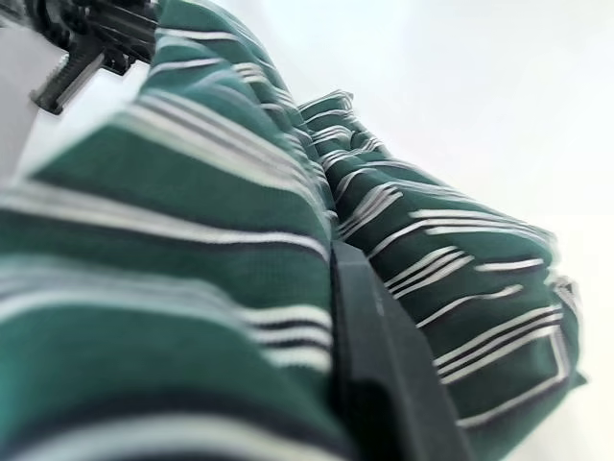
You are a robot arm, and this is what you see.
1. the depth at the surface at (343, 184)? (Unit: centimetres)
Around 12.7 centimetres.
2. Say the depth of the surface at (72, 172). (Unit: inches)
Around 2.8 inches.
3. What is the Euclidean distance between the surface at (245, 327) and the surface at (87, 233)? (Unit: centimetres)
Around 4.2 centimetres.
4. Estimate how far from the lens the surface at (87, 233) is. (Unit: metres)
Around 0.067 metres.
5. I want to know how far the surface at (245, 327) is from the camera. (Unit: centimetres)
Around 6.6 centimetres.
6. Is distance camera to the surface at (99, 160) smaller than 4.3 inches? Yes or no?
Yes.
